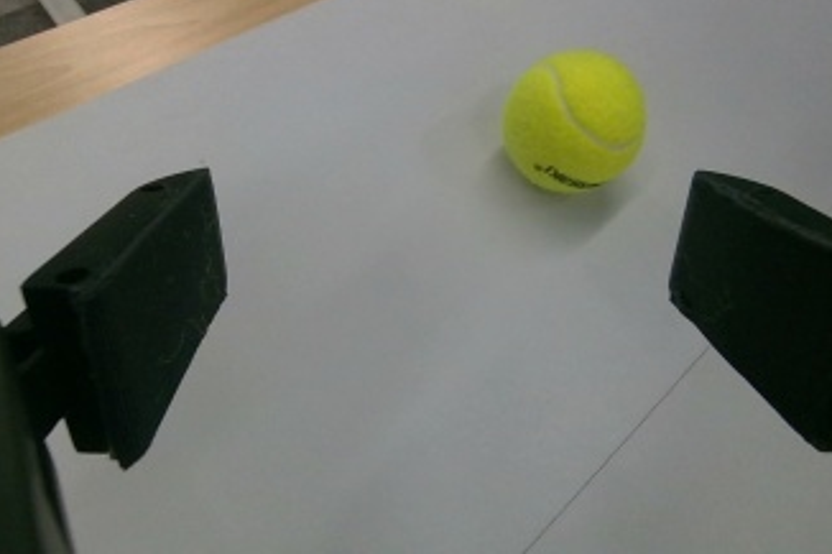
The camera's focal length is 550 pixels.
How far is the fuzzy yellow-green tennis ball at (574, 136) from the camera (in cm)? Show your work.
Actual size ≈ 6.2 cm
Opposite edges: (574, 52), (574, 192)
Size in pixels = 192 - 52 = 140 px
Distance from the camera = focal length · actual size / size in pixels = 550 · 6.2 / 140 = 24.4 cm
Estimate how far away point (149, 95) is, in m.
0.299
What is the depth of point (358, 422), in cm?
21.0
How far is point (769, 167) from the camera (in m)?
0.305
